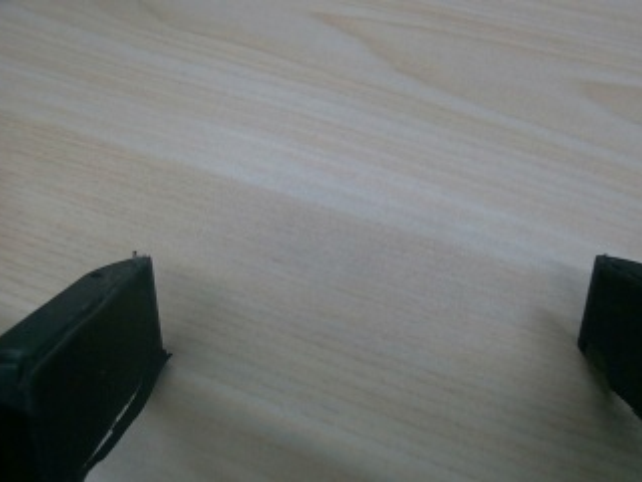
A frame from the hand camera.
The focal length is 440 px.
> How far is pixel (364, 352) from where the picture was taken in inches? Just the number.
3.8
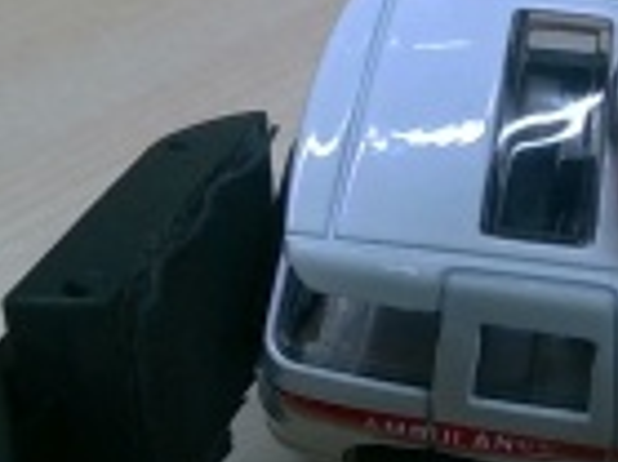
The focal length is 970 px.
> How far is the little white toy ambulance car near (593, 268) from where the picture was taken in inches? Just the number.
2.8
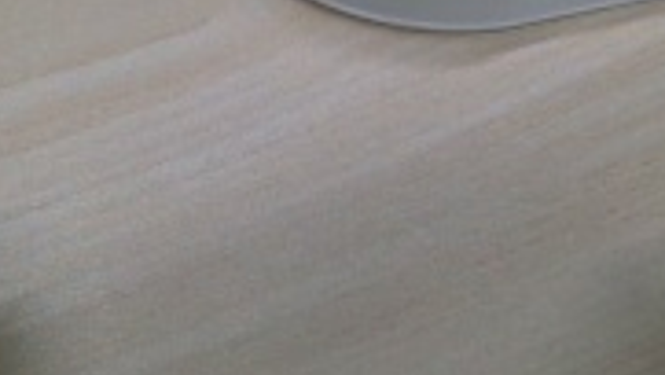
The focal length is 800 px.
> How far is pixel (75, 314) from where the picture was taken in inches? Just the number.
3.9
